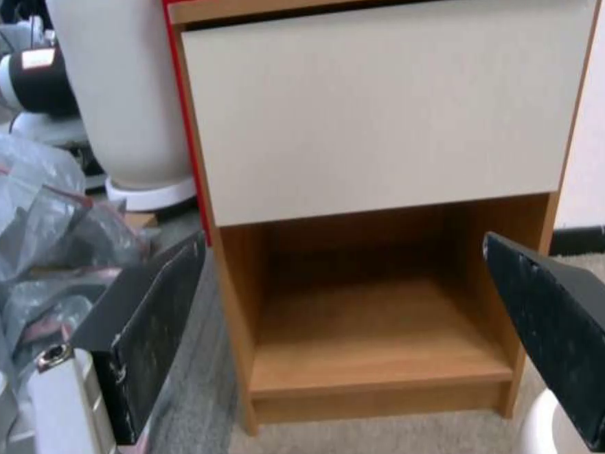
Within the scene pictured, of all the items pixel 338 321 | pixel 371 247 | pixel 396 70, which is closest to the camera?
pixel 396 70

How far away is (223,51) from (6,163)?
522 mm

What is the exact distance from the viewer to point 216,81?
31.0cm

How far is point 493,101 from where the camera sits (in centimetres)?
30.6

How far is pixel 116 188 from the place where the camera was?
3.436 ft

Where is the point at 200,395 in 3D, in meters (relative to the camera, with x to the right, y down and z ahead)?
(-0.172, 0.215, 0.576)

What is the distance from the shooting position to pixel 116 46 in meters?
0.867

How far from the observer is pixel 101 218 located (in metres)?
0.754

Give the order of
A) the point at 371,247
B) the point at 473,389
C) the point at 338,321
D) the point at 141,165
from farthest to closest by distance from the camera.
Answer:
the point at 141,165 → the point at 371,247 → the point at 338,321 → the point at 473,389

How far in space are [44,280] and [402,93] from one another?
0.591 meters

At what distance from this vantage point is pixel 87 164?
1.301 metres

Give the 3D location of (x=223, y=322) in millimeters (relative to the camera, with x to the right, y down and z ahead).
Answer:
(-163, 149, 708)

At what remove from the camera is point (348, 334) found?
0.540 m

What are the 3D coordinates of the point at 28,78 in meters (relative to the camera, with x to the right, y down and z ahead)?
(-0.892, -0.362, 1.131)

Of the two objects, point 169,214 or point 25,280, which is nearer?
point 25,280

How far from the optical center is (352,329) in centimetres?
54.7

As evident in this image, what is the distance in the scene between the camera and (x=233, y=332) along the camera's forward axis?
1.433 ft

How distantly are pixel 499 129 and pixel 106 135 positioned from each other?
988 millimetres

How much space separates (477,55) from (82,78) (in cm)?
98.3

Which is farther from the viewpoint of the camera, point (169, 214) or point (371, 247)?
point (169, 214)

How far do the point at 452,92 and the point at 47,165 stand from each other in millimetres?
705

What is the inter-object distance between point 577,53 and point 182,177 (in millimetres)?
975

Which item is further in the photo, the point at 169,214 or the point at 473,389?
the point at 169,214
